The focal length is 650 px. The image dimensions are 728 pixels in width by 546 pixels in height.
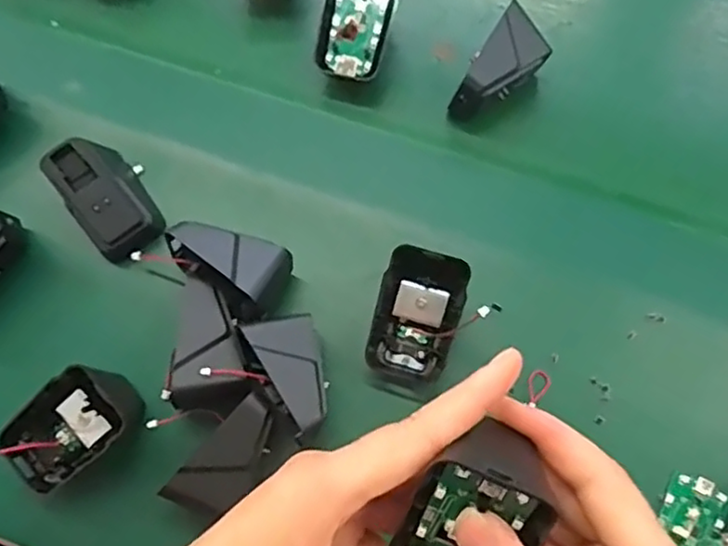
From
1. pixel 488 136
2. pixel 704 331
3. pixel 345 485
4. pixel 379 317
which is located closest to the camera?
pixel 345 485

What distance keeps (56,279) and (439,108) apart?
260mm

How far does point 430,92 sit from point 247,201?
140mm

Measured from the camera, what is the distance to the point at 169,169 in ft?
1.381

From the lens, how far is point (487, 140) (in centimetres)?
42.5

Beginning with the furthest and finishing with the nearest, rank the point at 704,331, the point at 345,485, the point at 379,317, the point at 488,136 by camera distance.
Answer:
the point at 488,136 → the point at 704,331 → the point at 379,317 → the point at 345,485

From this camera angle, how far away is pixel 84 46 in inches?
18.18

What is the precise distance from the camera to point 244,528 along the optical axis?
0.674 feet

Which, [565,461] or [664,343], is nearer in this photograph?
[565,461]

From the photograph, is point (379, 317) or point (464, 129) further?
point (464, 129)

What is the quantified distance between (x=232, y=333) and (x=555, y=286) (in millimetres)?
209

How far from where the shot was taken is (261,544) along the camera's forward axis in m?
0.200

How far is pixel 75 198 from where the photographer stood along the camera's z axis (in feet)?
1.257

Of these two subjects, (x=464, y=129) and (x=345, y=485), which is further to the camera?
(x=464, y=129)

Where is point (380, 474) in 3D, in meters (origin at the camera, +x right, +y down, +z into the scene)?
(0.005, 0.064, 0.202)

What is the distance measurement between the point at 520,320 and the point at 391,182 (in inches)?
4.91

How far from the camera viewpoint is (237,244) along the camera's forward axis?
36.1 cm

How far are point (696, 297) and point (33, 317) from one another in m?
0.401

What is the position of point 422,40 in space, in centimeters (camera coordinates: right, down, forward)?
(4.0, -15.7, 45.0)

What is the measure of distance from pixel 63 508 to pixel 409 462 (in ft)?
0.815

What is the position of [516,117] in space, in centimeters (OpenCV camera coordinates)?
(10.1, -10.2, 42.9)

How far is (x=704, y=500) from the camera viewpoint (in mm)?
331

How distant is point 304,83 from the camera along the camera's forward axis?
0.445m
